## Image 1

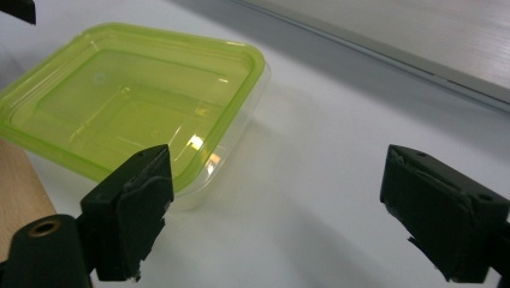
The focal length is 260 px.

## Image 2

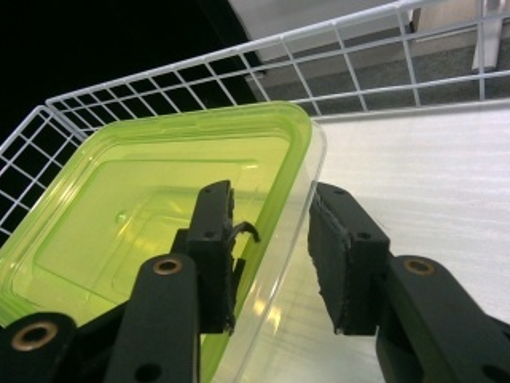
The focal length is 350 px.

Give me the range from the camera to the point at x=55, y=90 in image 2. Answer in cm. 108.4cm
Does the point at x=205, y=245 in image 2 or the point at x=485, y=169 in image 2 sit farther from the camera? the point at x=485, y=169 in image 2
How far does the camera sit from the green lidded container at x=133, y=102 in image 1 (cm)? 21.3cm
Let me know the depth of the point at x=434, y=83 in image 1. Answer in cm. 19.2cm
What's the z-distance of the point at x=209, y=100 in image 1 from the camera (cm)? 20.4cm
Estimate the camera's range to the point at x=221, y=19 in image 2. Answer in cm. 140.7cm
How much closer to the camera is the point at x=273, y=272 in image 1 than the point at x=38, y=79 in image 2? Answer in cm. 90.7cm
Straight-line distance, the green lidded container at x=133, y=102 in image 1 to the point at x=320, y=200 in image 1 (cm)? 16.5cm
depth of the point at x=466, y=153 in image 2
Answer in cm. 13.7cm
